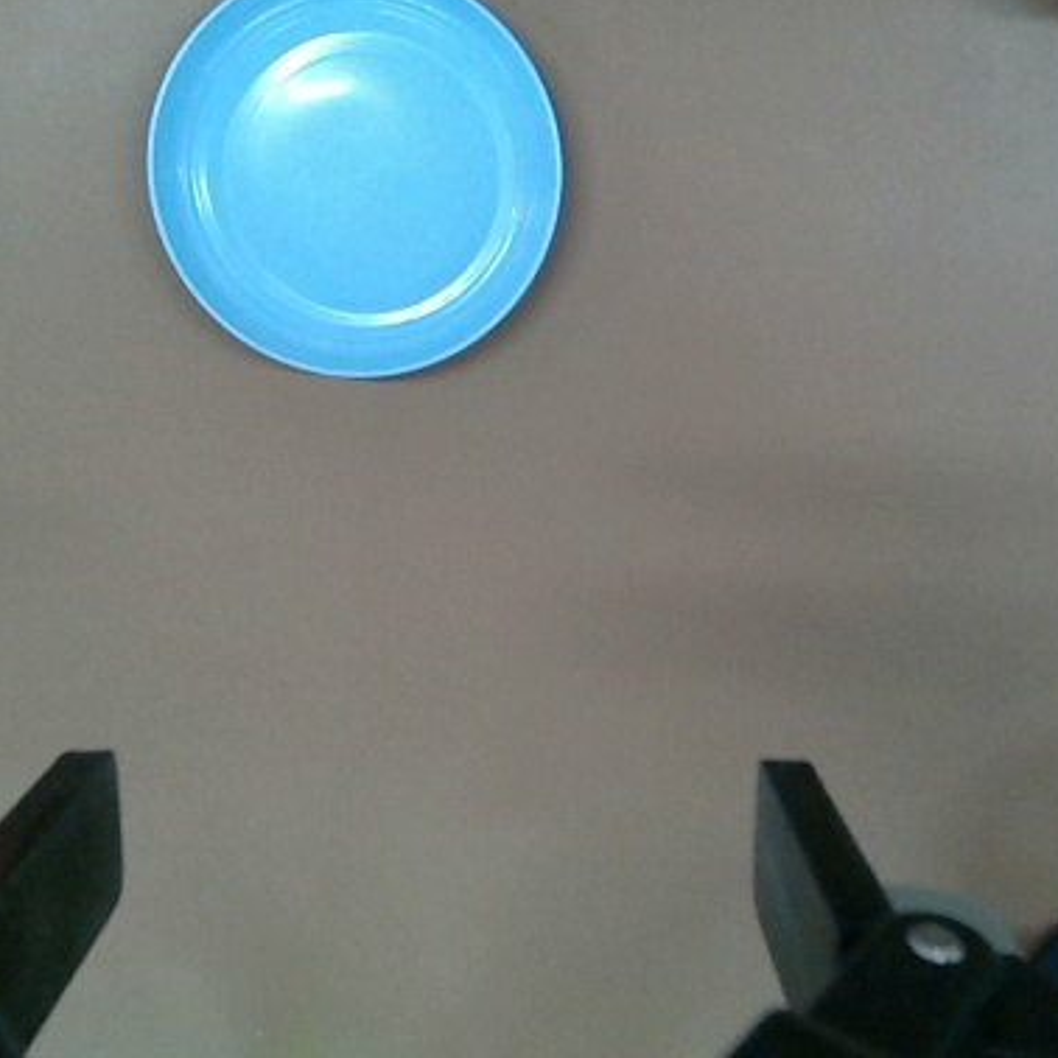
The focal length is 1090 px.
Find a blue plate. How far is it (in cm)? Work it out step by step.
Location: (354, 127)
Edges: (207, 19), (502, 314)
Apparent span = √((502 − 207)² + (314 − 19)²) = 417 px
Real span ≈ 19.8 cm
Distance from the camera = focal length × real span ÷ apparent span = 1090 × 19.8 ÷ 417 = 51.8 cm
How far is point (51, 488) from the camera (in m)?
0.572
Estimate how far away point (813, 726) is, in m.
0.607
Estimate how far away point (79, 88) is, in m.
0.533
